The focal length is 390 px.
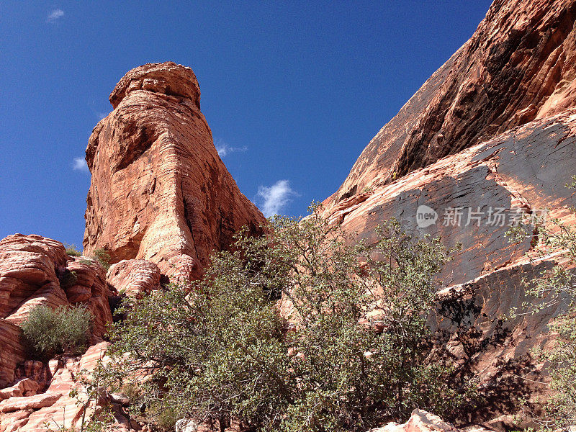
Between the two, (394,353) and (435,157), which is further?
(435,157)

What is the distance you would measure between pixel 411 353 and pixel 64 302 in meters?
14.3

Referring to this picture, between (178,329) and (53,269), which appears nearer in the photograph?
(178,329)

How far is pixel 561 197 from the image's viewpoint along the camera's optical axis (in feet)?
36.8

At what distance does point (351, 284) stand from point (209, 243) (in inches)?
746

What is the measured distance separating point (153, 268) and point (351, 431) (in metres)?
16.1

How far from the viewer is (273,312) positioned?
38.4 feet

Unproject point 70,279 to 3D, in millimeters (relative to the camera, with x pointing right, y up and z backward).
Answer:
(-10014, -2939, -18031)

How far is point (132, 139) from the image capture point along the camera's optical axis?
29984mm

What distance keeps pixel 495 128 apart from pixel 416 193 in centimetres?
542

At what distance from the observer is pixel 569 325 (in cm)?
786

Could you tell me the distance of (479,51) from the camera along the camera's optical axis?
59.9ft

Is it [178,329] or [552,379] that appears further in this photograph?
[178,329]

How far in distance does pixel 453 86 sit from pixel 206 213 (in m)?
18.4

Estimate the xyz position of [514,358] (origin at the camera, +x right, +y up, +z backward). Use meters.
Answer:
(5.36, -3.37, -9.26)

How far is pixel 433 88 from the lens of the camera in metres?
30.4

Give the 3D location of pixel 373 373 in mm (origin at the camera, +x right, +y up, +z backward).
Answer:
(2014, -3713, -9227)

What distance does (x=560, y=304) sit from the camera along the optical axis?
29.9ft

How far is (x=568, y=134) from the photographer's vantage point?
12.1 m

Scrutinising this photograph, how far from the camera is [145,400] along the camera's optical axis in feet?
34.2

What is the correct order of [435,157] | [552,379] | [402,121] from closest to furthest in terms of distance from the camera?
[552,379]
[435,157]
[402,121]

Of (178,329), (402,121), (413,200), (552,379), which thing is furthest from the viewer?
(402,121)

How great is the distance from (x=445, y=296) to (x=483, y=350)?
1710 mm
